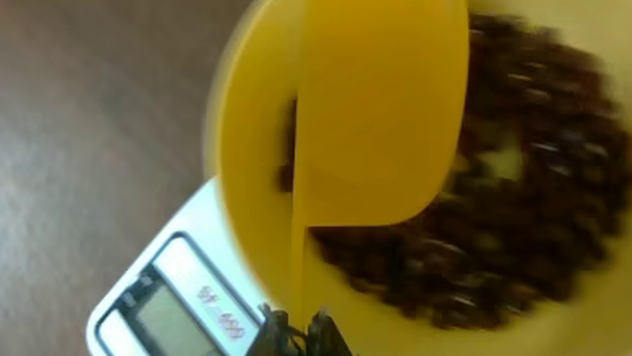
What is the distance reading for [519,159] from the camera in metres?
0.152

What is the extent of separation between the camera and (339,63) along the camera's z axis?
10.0 centimetres

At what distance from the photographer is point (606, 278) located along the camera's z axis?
14.0cm

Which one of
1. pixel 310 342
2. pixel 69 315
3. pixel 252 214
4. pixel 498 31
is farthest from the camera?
pixel 69 315

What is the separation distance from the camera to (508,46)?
0.508ft

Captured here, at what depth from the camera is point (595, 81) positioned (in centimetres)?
14.8

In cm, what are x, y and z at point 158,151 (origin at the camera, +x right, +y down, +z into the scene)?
(-7.0, -1.2, 23.3)

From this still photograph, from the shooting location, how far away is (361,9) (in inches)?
3.98

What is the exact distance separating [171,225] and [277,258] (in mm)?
83

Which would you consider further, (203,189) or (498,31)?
(203,189)

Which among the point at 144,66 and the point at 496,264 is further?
the point at 144,66

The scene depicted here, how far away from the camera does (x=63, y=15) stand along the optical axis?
0.262 m

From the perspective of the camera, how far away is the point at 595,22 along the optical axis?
0.138 metres

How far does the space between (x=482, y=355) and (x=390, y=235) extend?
3.9 cm

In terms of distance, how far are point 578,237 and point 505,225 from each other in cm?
1.9

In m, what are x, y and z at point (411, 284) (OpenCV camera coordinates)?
(0.027, 0.029, 0.151)

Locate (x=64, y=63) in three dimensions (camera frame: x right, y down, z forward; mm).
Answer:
(-124, -57, 256)

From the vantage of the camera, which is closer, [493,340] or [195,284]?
[493,340]

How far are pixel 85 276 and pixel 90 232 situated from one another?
1.9 centimetres

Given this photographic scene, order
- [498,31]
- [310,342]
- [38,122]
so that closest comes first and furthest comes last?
[310,342], [498,31], [38,122]

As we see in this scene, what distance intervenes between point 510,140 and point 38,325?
0.676ft

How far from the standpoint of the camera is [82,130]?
0.803 feet
